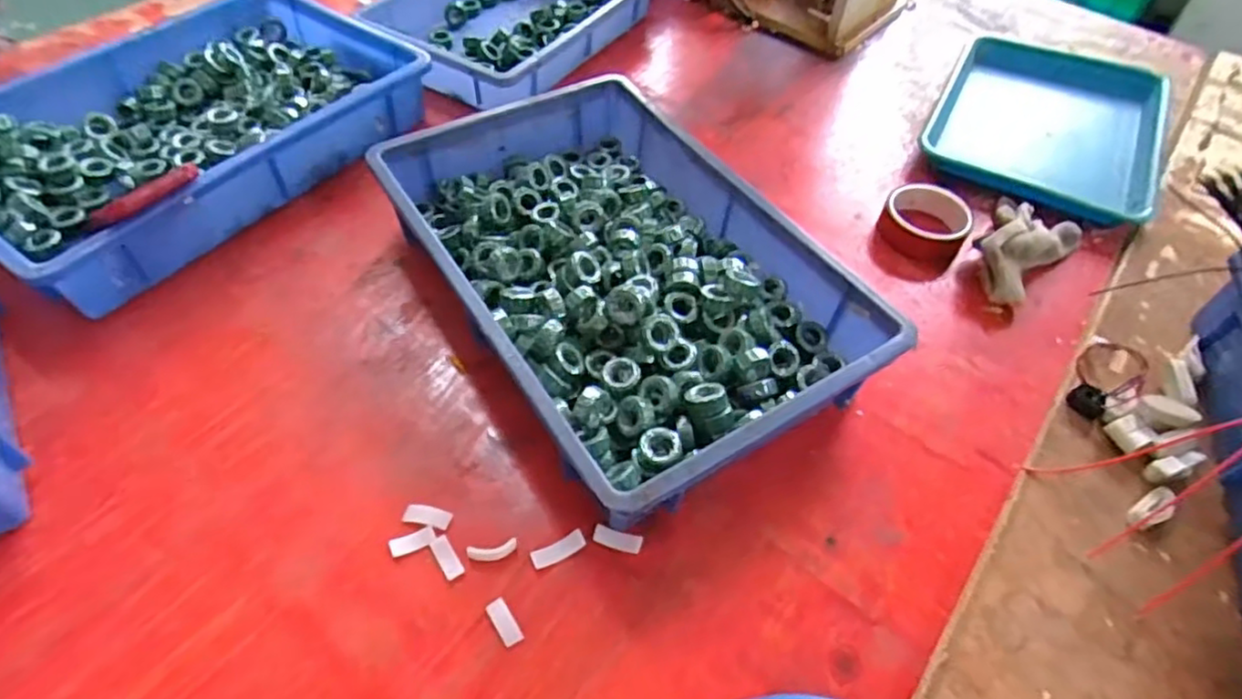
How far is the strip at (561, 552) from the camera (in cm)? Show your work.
Opposite edges: (532, 564), (584, 537)
Real size ≈ 4.2 cm
Apparent size = √((584 - 532)² + (564 - 537)²) = 59 px
Focal length ≈ 660 px
Depth = focal length × real size / apparent size = 660 × 4.2 / 59 = 47.0 cm
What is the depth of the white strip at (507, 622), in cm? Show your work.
Opposite edges: (492, 601), (516, 644)
Real size ≈ 3.3 cm
Apparent size = √((516 - 492)² + (644 - 601)²) = 49 px
Depth = focal length × real size / apparent size = 660 × 3.3 / 49 = 44.4 cm
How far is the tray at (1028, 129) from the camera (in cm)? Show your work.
Opposite edges: (921, 131), (1160, 181)
Real size ≈ 30.4 cm
Apparent size = √((1160 - 921)² + (181 - 131)²) = 244 px
Depth = focal length × real size / apparent size = 660 × 30.4 / 244 = 82.2 cm
